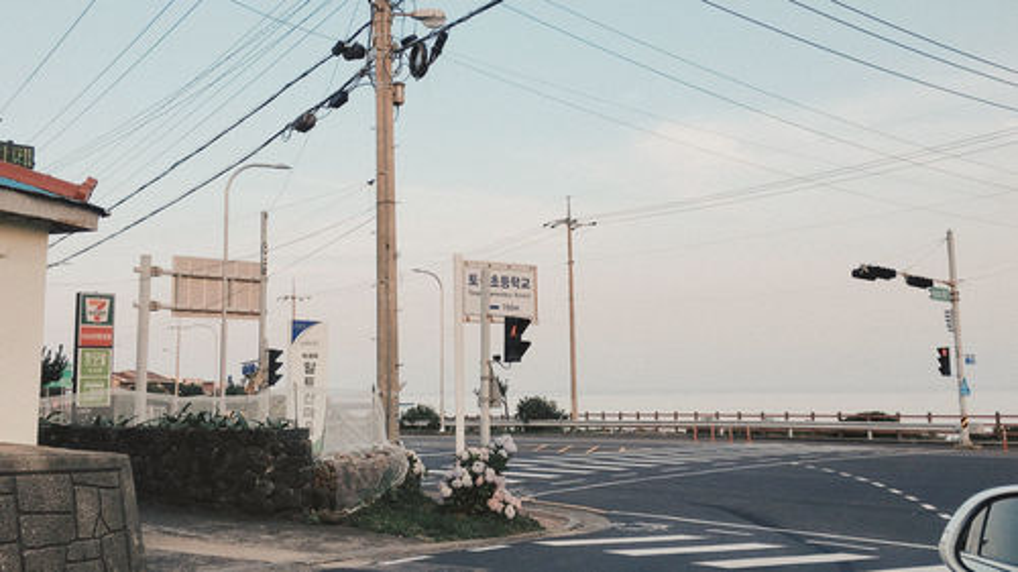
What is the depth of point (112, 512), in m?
8.734
